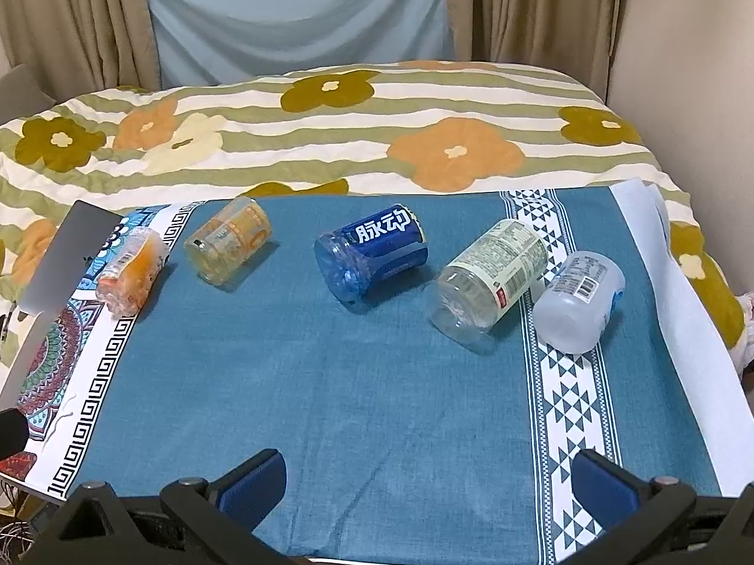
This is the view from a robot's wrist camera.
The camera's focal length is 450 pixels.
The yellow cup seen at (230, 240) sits 15.6 inches from the camera.
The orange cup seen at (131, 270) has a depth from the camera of 14.8 inches.
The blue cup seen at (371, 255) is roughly 2.2 inches across.
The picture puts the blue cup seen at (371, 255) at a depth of 14.4 inches.
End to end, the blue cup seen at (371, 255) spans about 3.9 inches.
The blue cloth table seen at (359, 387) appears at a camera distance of 13.9 inches.
